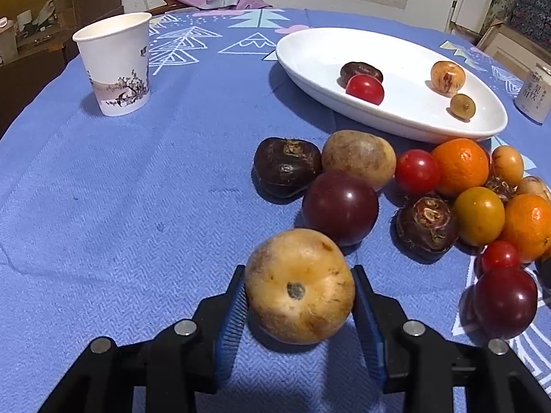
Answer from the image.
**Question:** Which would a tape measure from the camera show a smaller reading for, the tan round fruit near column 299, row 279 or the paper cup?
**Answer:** the tan round fruit

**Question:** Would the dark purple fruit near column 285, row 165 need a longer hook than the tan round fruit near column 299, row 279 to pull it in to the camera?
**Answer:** yes

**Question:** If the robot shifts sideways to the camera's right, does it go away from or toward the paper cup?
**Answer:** away from

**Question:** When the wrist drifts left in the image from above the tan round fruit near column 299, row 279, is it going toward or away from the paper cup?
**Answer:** toward

